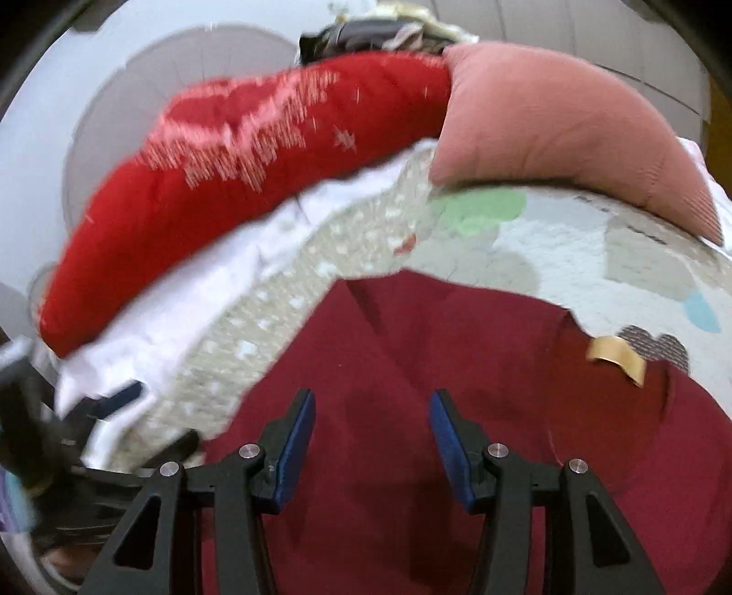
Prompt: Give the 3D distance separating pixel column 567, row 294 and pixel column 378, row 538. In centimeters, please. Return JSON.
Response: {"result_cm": 20.1}

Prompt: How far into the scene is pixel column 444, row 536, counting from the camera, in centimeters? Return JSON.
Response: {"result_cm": 9.9}

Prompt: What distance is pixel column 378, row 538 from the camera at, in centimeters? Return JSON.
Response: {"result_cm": 10.4}

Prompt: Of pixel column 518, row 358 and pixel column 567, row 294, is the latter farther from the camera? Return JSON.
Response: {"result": true}

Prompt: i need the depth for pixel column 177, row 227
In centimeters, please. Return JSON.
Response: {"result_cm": 26.6}

